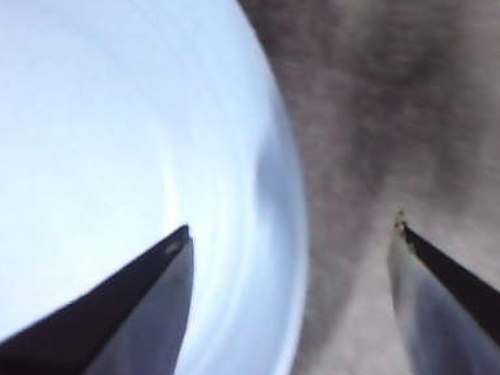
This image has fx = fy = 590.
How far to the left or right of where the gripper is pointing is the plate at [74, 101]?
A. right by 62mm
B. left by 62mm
B
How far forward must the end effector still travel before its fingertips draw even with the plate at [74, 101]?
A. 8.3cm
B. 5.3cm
B
